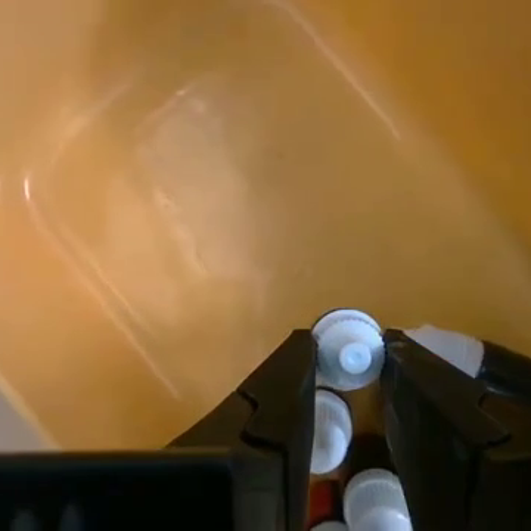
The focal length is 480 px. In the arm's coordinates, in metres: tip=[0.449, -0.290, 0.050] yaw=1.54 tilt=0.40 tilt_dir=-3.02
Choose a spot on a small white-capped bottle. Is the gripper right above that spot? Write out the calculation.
Small white-capped bottle: at (345, 350)
Spot straight below the gripper: (352, 347)
Offset right in the image ≈ -0.001 m
Offset up in the image ≈ 0.000 m
Image right, in the arm's axes = (cos(yaw), sin(yaw)) = (cos(1.54), sin(1.54)) = (0.031, 1.000)
Image up, in the arm's axes = (-sin(yaw), cos(yaw)) = (-1.000, 0.031)
Move = offset right × image right + offset up × image up = -0.001 × (0.031, 1.000) + 0.000 × (-1.000, 0.031) = (0.000, -0.001) m
Target = tip + move = (0.449, -0.290) + (0.000, -0.001) = (0.449, -0.291) m
Distance to move = √(0.000² + (-0.001)²) = 0.001 m
Lined up (within 0.02 m)? 0.001 < 0.02, so yes
